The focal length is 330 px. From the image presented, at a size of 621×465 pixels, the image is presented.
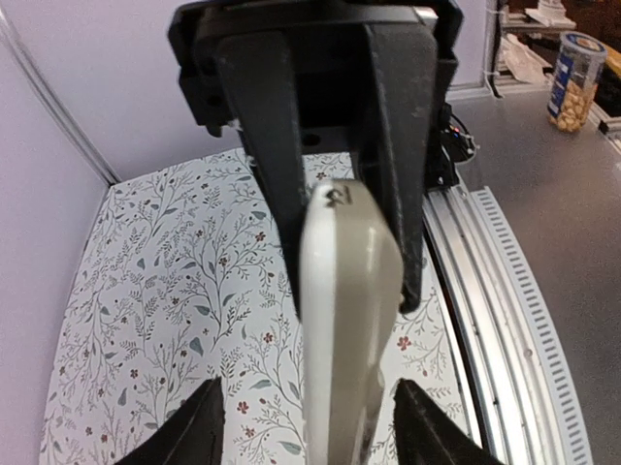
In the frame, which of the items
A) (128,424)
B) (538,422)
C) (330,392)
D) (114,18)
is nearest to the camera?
(330,392)

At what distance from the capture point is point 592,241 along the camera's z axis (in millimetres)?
397

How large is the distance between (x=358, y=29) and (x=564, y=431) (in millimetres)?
465

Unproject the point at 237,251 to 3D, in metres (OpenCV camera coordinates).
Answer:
(-0.118, 0.039, 0.548)

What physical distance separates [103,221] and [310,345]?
802 mm

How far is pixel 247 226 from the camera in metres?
0.576

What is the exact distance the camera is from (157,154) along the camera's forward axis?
0.790 metres

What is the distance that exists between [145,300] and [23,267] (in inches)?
11.02

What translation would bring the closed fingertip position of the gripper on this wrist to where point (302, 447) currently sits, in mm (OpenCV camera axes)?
(-7, 216, 250)

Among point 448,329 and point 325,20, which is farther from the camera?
point 448,329

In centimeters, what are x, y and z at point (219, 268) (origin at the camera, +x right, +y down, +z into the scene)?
(-14.6, 6.8, 53.5)

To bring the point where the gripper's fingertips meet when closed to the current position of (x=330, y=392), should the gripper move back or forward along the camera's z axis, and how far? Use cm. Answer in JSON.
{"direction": "back", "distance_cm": 2.8}

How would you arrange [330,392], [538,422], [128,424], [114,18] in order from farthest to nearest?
[114,18] > [128,424] > [538,422] > [330,392]

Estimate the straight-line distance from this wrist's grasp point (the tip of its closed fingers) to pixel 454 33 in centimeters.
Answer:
13.2

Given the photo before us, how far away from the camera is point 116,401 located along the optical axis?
420mm

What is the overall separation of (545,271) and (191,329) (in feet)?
1.778

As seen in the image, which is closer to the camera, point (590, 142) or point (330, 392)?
point (330, 392)

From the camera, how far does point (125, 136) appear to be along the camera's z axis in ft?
2.407

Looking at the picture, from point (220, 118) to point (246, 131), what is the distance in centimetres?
5.6

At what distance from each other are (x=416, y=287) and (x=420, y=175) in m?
0.028

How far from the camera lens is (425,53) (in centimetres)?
7.9

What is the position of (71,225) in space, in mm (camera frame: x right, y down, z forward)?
(-554, -7, 642)

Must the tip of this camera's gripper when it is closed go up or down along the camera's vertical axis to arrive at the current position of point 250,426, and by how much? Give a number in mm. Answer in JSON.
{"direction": "down", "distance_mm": 205}

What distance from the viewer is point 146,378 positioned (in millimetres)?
438

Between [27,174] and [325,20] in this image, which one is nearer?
[325,20]

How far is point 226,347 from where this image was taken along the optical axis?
1.466 ft

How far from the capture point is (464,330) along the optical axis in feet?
1.273
